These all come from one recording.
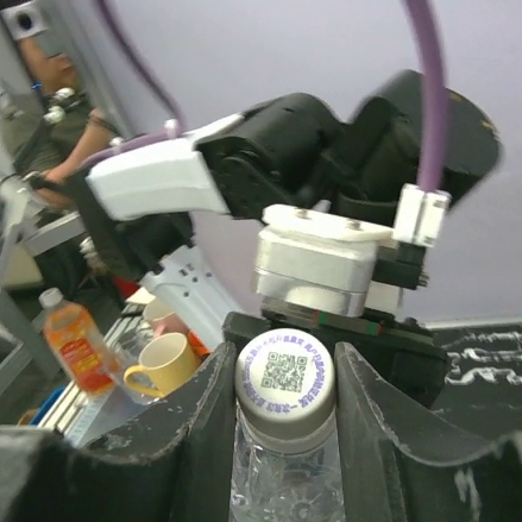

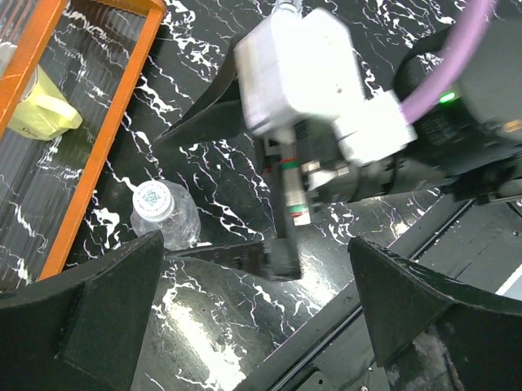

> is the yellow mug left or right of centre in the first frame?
left
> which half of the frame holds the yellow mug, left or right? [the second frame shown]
left
